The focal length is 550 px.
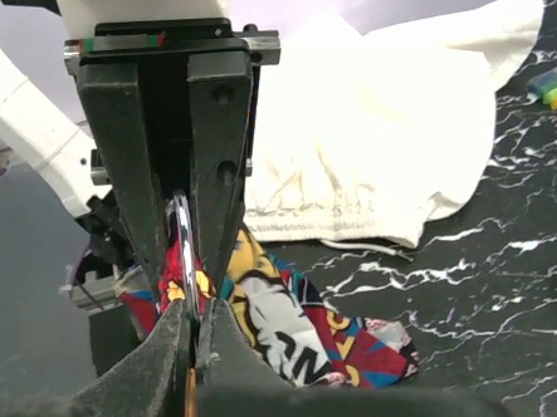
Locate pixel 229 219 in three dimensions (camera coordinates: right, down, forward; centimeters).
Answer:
(-2.1, 0.5, 23.1)

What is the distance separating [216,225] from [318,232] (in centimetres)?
41.4

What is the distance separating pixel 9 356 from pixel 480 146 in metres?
0.599

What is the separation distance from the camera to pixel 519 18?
703 mm

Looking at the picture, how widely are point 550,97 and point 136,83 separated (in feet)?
2.153

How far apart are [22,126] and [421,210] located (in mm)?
415

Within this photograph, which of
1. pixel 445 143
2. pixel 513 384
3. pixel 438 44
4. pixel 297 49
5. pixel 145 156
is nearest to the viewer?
pixel 145 156

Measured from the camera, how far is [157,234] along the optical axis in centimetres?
21.8

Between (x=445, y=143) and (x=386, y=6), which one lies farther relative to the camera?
(x=386, y=6)

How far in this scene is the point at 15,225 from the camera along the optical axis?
0.726 metres

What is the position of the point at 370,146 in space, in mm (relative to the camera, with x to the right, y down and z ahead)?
(105, -72, 658)

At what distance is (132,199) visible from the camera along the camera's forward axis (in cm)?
21.2

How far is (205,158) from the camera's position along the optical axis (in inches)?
8.25

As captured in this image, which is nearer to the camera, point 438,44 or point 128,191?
point 128,191

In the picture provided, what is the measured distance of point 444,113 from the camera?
67.0 cm

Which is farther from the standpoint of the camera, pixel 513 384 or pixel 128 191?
pixel 513 384

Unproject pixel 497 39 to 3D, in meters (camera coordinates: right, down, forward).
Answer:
(0.268, -0.208, 0.714)

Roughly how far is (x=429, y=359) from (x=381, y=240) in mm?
147

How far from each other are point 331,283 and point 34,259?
1.259 feet

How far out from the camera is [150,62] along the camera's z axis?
19.3cm

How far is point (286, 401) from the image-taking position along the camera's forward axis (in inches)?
1.30

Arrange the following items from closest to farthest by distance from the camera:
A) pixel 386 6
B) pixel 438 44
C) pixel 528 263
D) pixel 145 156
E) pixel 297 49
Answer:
pixel 145 156 → pixel 528 263 → pixel 438 44 → pixel 297 49 → pixel 386 6

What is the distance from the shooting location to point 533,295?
0.556m
